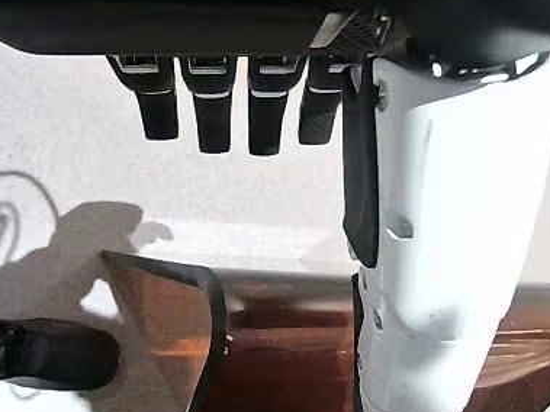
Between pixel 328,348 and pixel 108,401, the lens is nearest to pixel 328,348.
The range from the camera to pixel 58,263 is 466 millimeters.
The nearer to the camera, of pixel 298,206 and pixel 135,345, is pixel 135,345.
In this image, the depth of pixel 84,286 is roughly 472 millimeters.
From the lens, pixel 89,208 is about 492 millimeters away.
